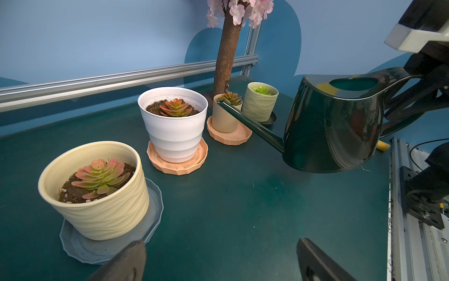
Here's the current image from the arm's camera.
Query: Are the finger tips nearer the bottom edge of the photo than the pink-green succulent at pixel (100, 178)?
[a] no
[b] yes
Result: b
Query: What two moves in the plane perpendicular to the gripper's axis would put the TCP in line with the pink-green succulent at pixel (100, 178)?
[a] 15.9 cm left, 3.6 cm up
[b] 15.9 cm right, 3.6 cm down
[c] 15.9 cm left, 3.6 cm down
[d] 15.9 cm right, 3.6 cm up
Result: c
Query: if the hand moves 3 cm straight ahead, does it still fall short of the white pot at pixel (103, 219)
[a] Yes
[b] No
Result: a
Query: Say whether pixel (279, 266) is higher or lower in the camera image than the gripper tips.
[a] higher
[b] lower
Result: b
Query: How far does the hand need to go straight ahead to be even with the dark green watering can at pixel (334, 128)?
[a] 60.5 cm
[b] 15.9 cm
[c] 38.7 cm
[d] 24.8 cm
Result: b
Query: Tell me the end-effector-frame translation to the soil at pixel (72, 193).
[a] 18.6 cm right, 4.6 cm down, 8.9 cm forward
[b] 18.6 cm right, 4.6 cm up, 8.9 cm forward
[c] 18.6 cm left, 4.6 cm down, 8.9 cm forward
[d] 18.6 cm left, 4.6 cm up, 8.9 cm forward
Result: c
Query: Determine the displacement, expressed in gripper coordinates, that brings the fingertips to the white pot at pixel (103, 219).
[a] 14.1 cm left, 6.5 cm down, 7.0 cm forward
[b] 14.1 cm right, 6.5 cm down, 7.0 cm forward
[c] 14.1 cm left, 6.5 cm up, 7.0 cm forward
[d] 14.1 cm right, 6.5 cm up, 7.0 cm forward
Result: a
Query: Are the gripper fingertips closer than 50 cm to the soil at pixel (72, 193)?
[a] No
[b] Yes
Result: b
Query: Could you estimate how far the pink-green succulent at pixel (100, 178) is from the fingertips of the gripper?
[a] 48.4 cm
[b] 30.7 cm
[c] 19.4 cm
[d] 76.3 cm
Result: c
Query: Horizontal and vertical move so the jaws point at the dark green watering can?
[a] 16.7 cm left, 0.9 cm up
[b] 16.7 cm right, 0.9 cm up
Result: b
